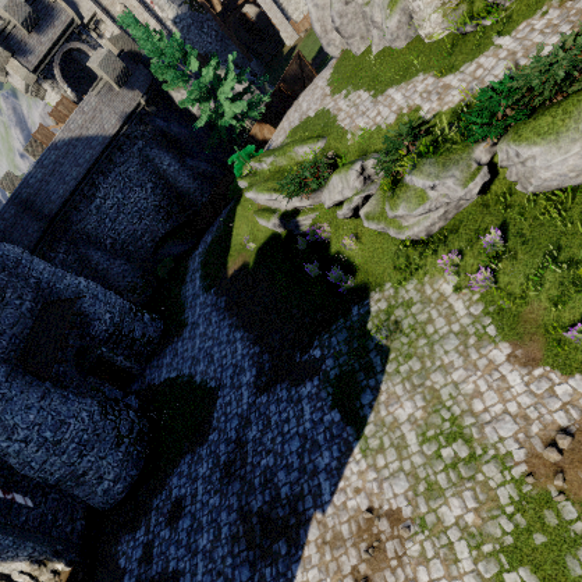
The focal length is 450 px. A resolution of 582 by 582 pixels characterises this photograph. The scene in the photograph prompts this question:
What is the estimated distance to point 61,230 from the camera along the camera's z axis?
2947 centimetres

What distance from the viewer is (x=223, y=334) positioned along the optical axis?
21.1m

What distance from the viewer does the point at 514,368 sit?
34.6 ft

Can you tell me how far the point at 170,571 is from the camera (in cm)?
1441

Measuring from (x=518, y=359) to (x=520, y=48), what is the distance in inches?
353

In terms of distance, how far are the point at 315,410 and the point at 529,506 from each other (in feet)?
21.4

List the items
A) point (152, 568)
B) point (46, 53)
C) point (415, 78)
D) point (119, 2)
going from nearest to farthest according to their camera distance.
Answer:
1. point (152, 568)
2. point (415, 78)
3. point (46, 53)
4. point (119, 2)

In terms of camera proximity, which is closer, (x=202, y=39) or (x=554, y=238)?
(x=554, y=238)

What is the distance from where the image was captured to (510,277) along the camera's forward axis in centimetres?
1182

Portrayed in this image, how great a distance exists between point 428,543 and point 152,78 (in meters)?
33.2

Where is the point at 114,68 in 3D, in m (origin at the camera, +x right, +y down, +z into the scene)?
(-11.17, -13.83, 28.65)

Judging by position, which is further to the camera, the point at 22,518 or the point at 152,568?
the point at 22,518

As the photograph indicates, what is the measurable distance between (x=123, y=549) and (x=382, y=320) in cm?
1383

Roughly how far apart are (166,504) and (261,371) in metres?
6.46

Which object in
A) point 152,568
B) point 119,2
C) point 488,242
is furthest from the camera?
point 119,2

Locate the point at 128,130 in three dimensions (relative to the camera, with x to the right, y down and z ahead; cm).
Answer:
(-1112, -1080, 3069)

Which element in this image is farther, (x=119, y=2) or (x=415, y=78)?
(x=119, y=2)

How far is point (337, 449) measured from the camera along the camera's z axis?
12.4m

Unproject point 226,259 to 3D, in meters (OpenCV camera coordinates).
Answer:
(-3.84, -1.72, 26.02)

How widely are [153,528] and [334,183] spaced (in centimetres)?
1488

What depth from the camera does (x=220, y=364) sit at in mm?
19805

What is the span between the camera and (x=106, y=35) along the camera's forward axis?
43.4m

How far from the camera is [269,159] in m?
22.2
